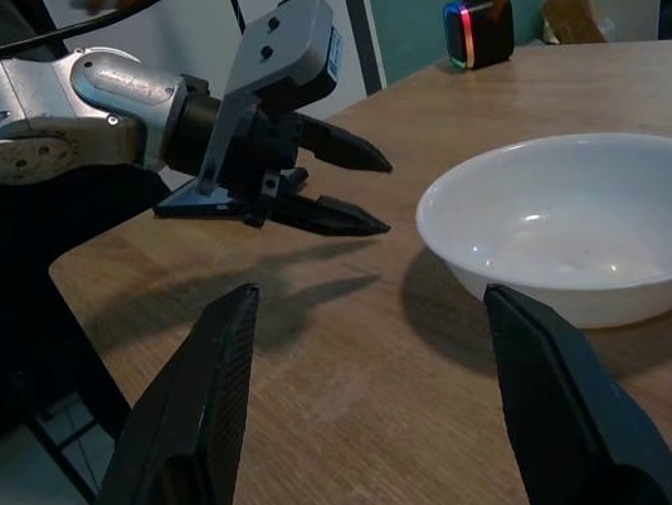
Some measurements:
Operator: Estimate how far from the lens the surface at (252,127) is. [cm]
Robot: 25.5 cm
Operator: Which is nearer in depth, the surface at (258,280) or the surface at (389,374)?
Robot: The surface at (389,374)
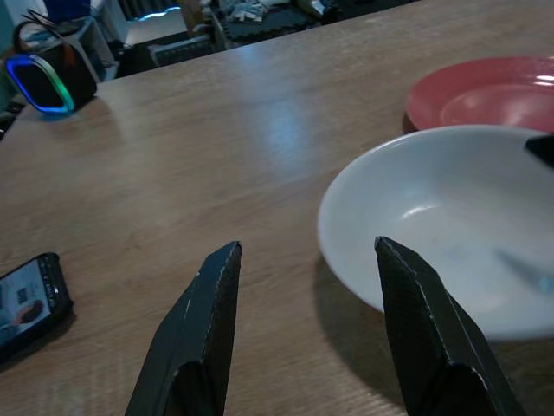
Operator: Estimate how far from the lens the surface at (362,366) is. [cm]
Robot: 18.7 cm
Operator: Which is nearer in depth, the bowl near (450,217) or the surface at (353,91)?
Robot: The bowl near (450,217)
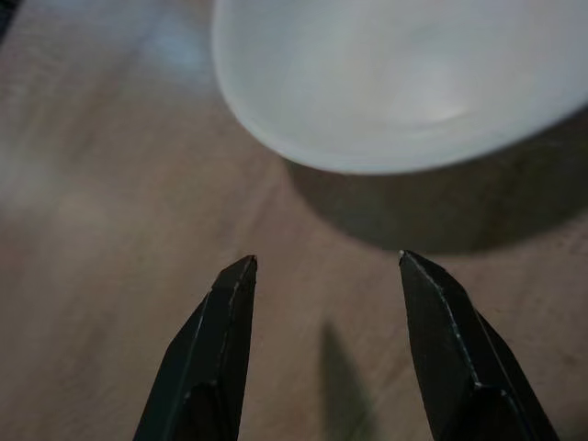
Operator: Estimate how far from the lens the bowl near (404,83) is. [cm]
Robot: 14.9 cm
Operator: Which is nearer in depth, the surface at (308,378) or the surface at (86,390)?
Robot: The surface at (308,378)
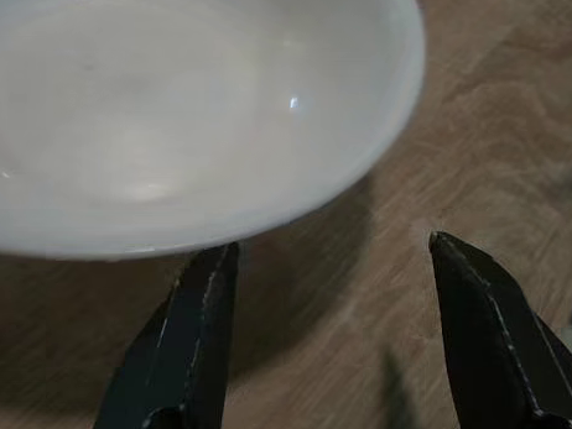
Operator: Estimate how far from the lens the surface at (481,176) is. [cm]
Robot: 17.5 cm
Operator: Which is nearer in depth, the surface at (171,137) or the surface at (476,220)?
Robot: The surface at (171,137)
